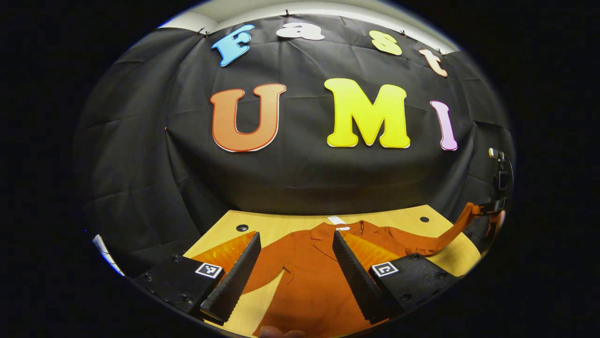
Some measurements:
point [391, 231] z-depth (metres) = 0.458
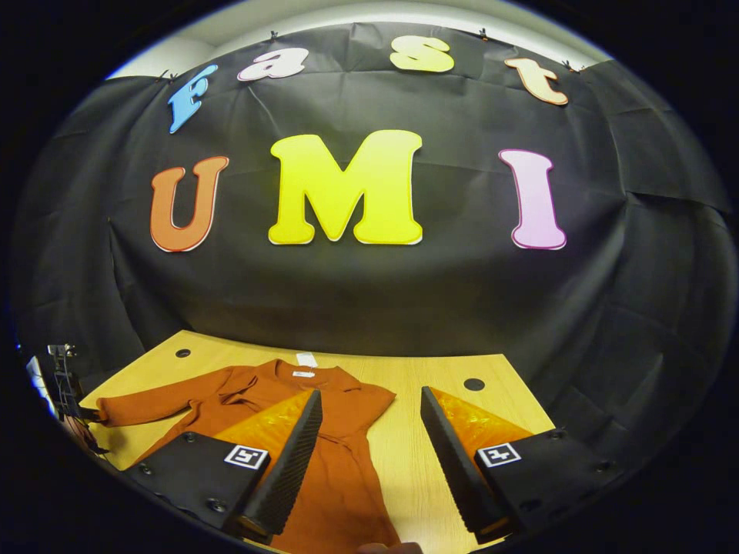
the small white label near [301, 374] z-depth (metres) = 0.545
